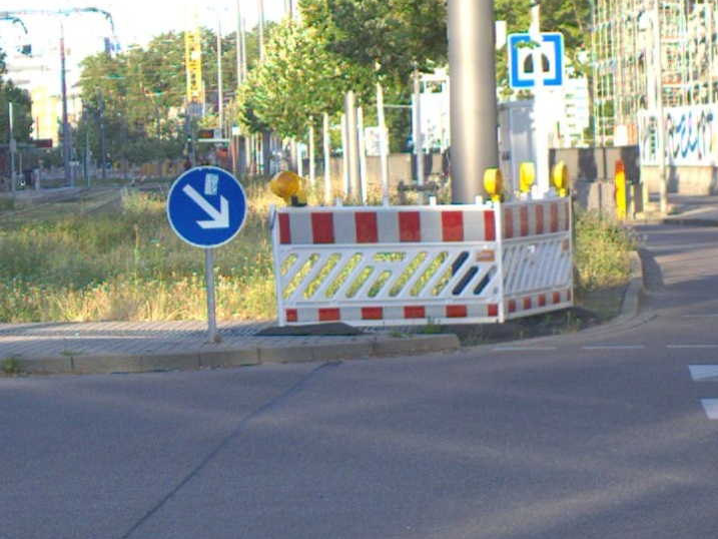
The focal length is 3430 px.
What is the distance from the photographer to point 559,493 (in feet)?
50.7

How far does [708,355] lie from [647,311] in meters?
5.52

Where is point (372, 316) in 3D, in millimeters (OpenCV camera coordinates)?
(105, 367, 27082)

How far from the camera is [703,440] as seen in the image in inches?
714

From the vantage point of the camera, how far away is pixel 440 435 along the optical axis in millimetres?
18455

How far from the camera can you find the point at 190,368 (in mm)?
24464

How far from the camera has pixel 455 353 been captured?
25.8 m

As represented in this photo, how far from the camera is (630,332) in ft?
92.1

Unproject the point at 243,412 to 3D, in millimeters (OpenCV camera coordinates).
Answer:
(-692, 851, 20610)

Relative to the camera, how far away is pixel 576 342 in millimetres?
27341

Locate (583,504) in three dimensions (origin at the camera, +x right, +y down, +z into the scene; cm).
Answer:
(97, 101, 1496)

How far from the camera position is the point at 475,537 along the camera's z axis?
45.0 feet

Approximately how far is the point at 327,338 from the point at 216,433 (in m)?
6.85

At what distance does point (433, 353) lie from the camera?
84.4ft
